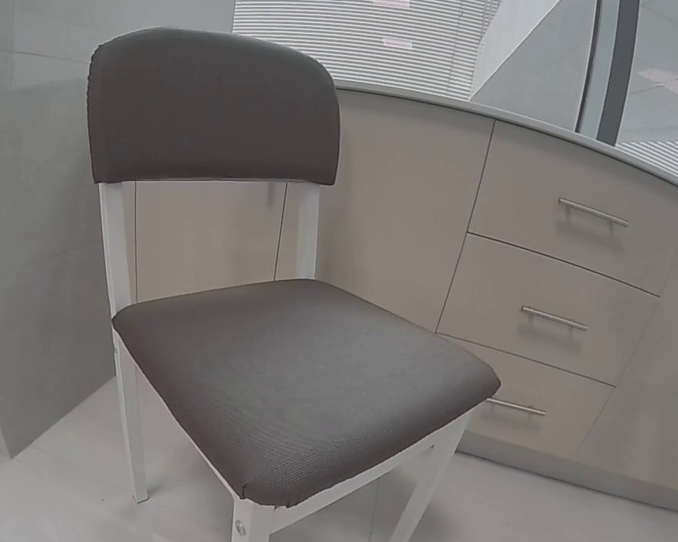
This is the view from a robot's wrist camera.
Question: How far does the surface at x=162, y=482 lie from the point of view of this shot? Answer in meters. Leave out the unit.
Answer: 0.685

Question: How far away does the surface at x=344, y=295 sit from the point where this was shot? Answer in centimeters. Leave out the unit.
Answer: 64.5

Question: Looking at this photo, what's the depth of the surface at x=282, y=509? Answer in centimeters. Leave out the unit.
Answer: 28.8

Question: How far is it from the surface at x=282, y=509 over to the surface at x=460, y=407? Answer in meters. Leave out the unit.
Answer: 0.221

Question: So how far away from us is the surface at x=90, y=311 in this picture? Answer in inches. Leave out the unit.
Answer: 33.5

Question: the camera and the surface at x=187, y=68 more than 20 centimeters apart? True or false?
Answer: True

